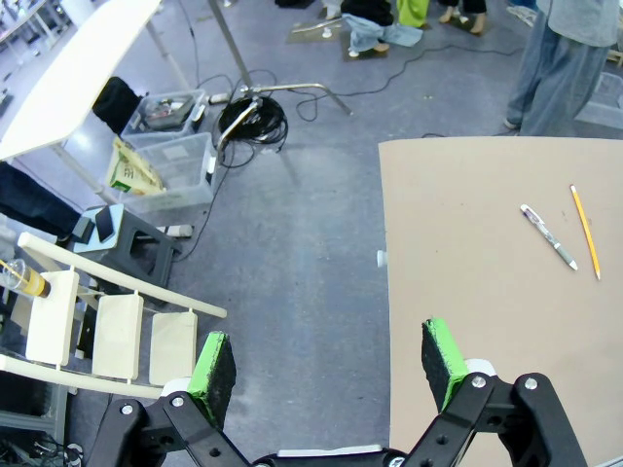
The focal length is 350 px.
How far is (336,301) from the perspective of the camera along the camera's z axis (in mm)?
1441

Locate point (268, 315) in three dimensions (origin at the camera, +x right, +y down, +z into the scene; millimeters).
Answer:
(-184, 330, 1476)

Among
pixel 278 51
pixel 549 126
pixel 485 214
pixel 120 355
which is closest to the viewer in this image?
pixel 485 214

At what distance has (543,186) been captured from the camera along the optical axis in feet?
1.714

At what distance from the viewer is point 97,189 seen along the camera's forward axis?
131.6 cm

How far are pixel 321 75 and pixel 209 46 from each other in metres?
1.153

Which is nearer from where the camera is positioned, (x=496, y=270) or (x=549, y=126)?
(x=496, y=270)

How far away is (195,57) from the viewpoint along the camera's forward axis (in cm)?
246.3

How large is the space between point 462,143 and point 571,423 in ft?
1.672

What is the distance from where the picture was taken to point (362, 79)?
1.942 metres

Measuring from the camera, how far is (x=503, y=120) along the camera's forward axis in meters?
1.634

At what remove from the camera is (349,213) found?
159.4cm

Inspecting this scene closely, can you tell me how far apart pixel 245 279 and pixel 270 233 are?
0.246 m

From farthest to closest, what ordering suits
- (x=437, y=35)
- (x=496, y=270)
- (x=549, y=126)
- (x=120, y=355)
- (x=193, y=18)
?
(x=193, y=18)
(x=437, y=35)
(x=549, y=126)
(x=120, y=355)
(x=496, y=270)

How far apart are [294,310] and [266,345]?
0.190m

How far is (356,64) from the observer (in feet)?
6.599

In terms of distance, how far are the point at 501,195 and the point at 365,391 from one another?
99.4 cm

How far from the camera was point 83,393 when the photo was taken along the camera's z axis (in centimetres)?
150.7

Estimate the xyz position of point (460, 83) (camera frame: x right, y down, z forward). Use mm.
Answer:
(873, -906, 1795)

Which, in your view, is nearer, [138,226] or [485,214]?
[485,214]

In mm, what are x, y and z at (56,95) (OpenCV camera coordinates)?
(-1025, -576, 1075)

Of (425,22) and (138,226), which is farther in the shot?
(425,22)

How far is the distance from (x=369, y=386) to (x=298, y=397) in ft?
0.929
